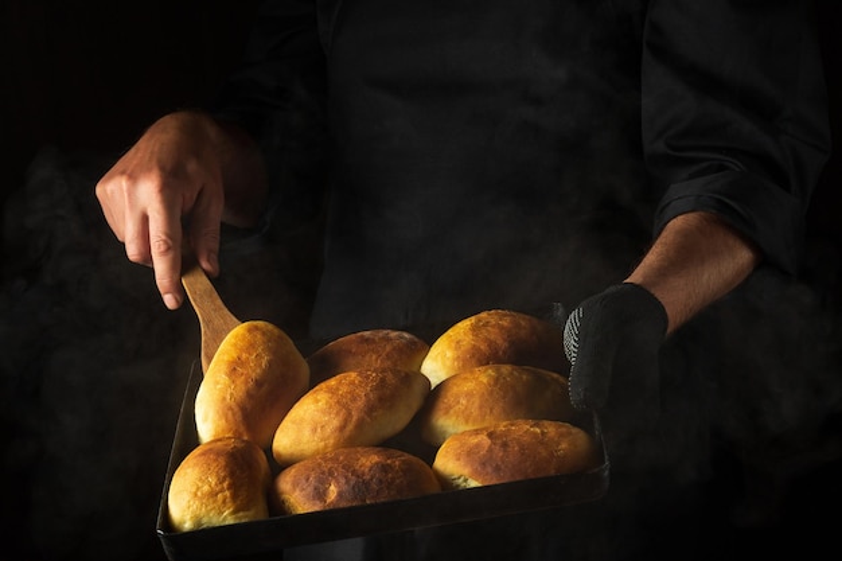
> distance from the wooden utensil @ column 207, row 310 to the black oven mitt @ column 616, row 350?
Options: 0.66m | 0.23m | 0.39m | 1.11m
0.39m
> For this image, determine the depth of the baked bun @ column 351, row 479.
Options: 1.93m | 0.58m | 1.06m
1.06m
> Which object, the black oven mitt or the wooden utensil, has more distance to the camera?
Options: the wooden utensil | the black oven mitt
the wooden utensil
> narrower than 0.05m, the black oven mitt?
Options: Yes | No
No
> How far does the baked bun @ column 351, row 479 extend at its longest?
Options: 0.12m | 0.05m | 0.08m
0.12m
